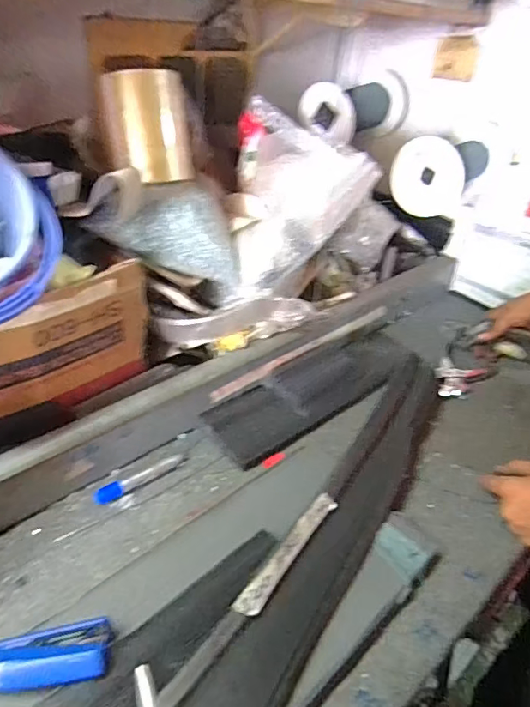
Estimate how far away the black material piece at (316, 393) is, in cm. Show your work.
Edges: (219, 444), (392, 341)
Actual span across the line of sight ≈ 32.3 cm
Apparent span = √((392 - 219)² + (444 - 341)²) = 201 px
Focal length ≈ 500 px
Distance = focal length · actual span / apparent span = 500 · 32.3 / 201 = 80.3 cm
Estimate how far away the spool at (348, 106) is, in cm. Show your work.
Edges: (298, 118), (409, 98)
Actual span across the line of sight ≈ 24.2 cm
Apparent span = √((409 - 298)² + (118 - 98)²) = 113 px
Distance = focal length · actual span / apparent span = 500 · 24.2 / 113 = 107.1 cm
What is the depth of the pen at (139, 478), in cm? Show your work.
Edges: (94, 501), (184, 456)
Actual span across the line of sight ≈ 13.1 cm
Apparent span = √((184 - 94)² + (501 - 456)²) = 101 px
Distance = focal length · actual span / apparent span = 500 · 13.1 / 101 = 64.9 cm
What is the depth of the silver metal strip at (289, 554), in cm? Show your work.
Edges: (330, 496), (241, 615)
Actual span across the line of sight ≈ 15.5 cm
Apparent span = √((330 - 241)² + (615 - 496)²) = 149 px
Distance = focal length · actual span / apparent span = 500 · 15.5 / 149 = 52.0 cm
